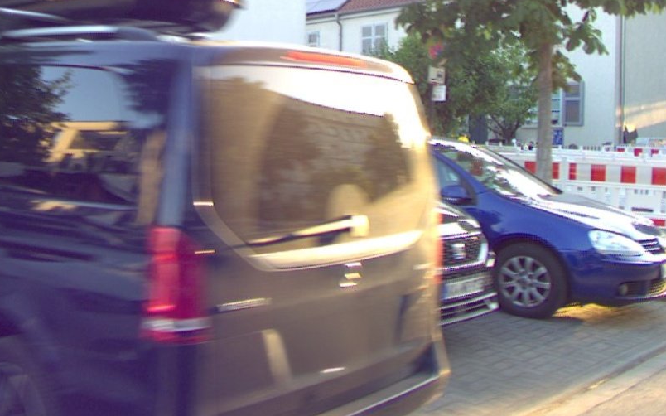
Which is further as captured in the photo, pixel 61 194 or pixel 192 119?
pixel 61 194

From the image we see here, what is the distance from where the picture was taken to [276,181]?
9.79 ft

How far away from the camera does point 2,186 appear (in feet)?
10.3

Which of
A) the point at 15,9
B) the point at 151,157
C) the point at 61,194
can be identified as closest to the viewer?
the point at 151,157

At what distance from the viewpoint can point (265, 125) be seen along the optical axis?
291 cm

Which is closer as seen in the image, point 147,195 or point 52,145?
point 147,195

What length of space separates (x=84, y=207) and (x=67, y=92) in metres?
0.45

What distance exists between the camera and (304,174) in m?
3.06

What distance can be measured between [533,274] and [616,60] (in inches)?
867

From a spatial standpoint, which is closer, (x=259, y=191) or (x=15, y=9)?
(x=259, y=191)

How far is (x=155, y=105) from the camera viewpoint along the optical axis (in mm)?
2722

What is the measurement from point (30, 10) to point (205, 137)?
4.86 feet

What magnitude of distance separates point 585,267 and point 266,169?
501 centimetres

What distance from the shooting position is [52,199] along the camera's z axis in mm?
2950

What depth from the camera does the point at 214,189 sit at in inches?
108

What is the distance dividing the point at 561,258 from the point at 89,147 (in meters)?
5.30

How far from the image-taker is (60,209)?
2.93 metres

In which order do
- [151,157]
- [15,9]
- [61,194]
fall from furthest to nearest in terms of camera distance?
1. [15,9]
2. [61,194]
3. [151,157]

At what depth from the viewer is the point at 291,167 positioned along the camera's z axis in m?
3.12

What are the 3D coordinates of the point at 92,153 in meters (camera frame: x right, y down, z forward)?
(-0.86, -0.18, 2.87)

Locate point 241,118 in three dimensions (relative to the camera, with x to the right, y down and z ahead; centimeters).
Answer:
(-31, -29, 282)

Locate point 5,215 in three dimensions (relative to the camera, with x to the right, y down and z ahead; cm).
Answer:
(-130, 4, 313)

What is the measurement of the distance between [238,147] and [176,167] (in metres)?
0.23
